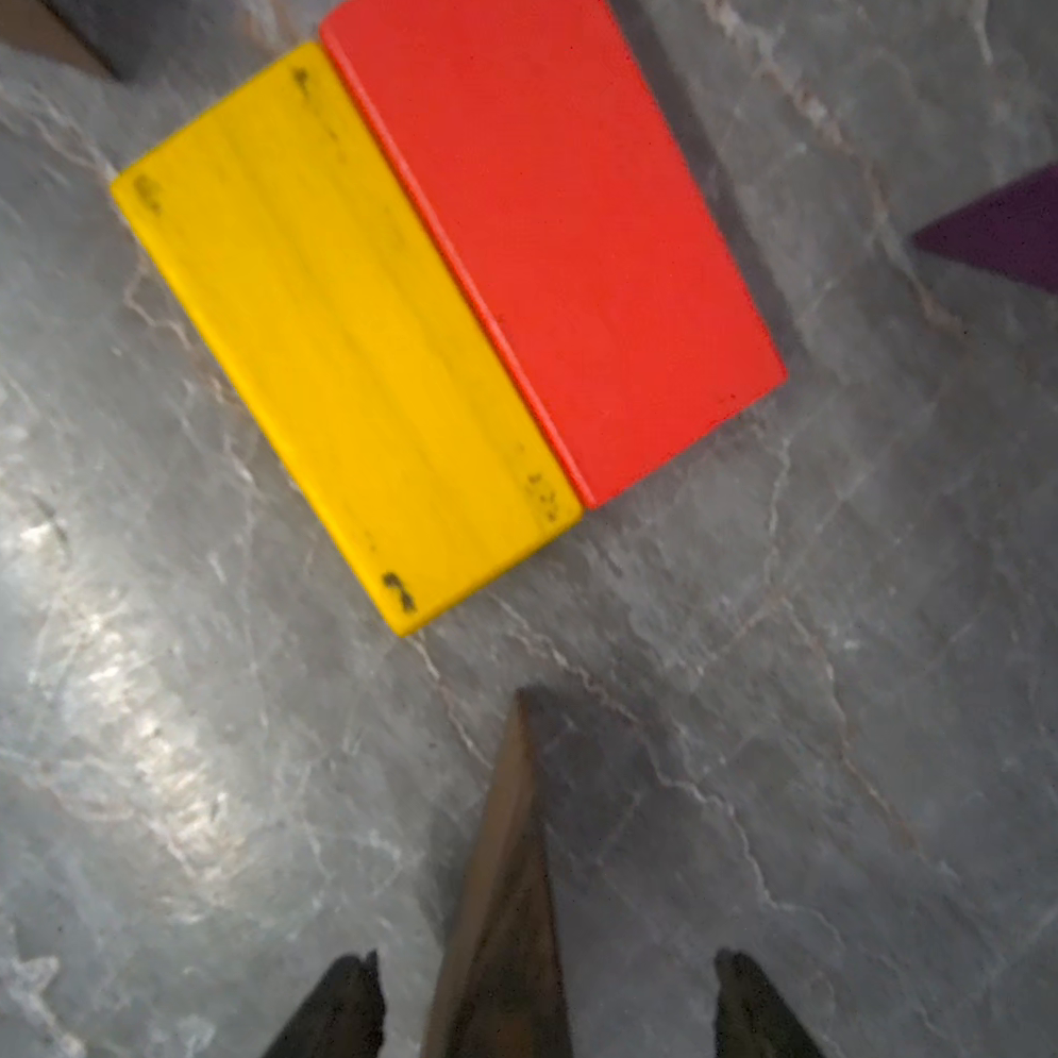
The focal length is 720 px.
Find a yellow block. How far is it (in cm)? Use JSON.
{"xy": [279, 227], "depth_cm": 8.3}
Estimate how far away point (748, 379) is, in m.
0.09
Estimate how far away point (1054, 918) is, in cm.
12.2
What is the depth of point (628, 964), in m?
0.12
